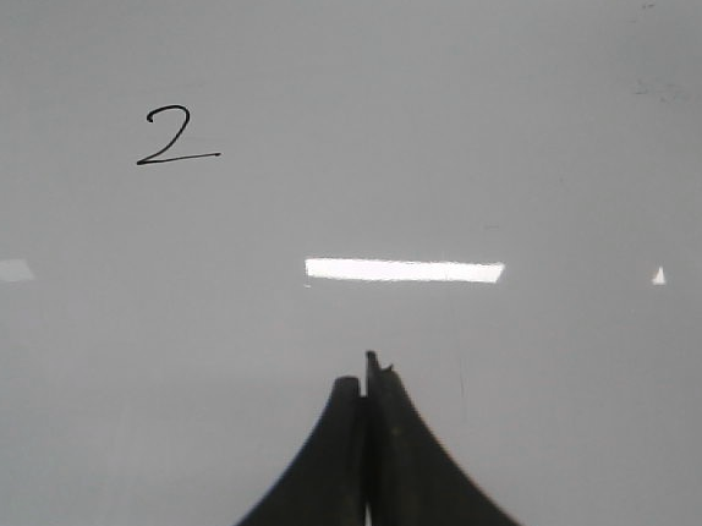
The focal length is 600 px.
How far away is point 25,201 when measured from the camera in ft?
1.215

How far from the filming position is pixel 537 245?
0.368m

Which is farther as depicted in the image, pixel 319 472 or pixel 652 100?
pixel 652 100

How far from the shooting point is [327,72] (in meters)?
0.380

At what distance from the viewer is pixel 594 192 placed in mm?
371

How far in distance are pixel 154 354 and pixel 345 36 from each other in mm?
230

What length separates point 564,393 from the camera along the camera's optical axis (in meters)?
0.360

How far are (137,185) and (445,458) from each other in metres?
0.329

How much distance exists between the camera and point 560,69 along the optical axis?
1.248 feet

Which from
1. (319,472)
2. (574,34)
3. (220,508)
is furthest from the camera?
(574,34)

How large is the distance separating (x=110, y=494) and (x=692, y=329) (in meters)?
0.357

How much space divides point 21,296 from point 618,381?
35.9 centimetres

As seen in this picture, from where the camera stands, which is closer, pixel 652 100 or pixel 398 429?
pixel 398 429

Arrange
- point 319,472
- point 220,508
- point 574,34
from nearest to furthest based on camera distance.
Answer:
point 319,472
point 220,508
point 574,34

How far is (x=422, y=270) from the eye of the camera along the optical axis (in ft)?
1.202

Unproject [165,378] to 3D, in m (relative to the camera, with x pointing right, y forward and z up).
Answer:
(-0.110, 0.361, -0.068)

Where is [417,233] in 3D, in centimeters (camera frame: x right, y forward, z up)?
(4.1, 36.8, 1.8)

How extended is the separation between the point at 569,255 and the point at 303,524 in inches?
13.03

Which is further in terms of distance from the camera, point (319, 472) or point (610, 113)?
point (610, 113)

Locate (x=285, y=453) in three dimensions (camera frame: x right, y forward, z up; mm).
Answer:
(-38, 357, -112)

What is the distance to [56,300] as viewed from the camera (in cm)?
36.5

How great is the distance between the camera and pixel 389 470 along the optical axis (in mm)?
81

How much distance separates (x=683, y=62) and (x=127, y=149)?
353 millimetres
